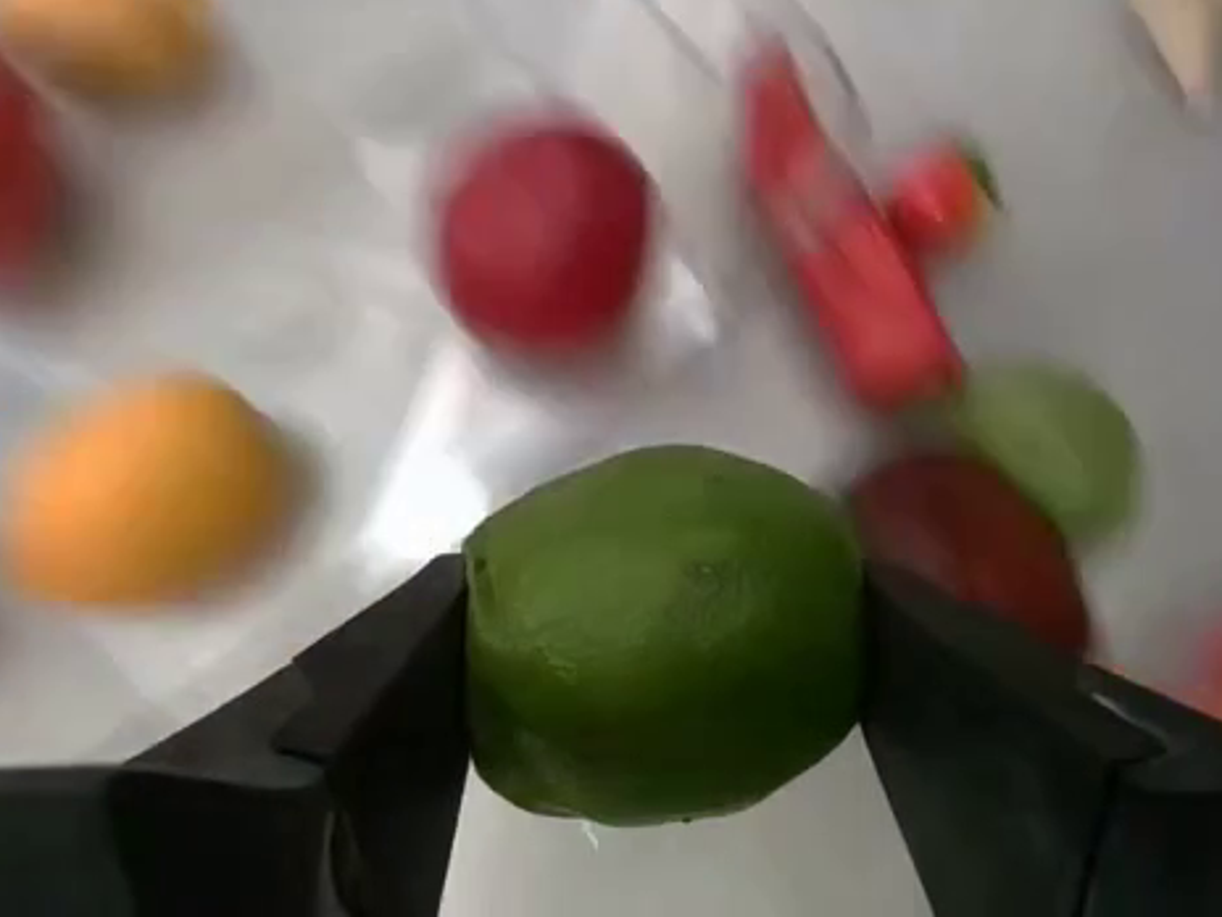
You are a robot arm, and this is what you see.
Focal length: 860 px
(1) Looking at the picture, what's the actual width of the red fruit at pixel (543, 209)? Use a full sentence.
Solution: Edge to edge, the red fruit at pixel (543, 209) spans 5.9cm.
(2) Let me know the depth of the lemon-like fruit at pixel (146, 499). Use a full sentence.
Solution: The photo places the lemon-like fruit at pixel (146, 499) at a depth of 22.3cm.
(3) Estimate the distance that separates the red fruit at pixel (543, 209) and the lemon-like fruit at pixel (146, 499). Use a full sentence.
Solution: The real-world distance between the red fruit at pixel (543, 209) and the lemon-like fruit at pixel (146, 499) is approximately 12.9cm.
